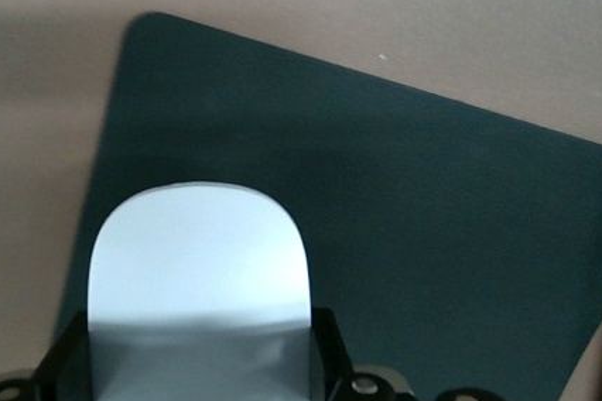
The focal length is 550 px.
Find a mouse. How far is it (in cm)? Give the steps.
Pixel: (198, 283)
Endpoints: (88, 321), (310, 321)
Size in pixels = 310 − 88 = 222 px
Real size ≈ 5.8 cm
Distance from the camera = focal length × real size ÷ size in pixels = 550 × 5.8 ÷ 222 = 14.4 cm
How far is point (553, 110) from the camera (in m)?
0.194
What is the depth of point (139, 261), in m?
0.143
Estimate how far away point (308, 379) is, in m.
0.148
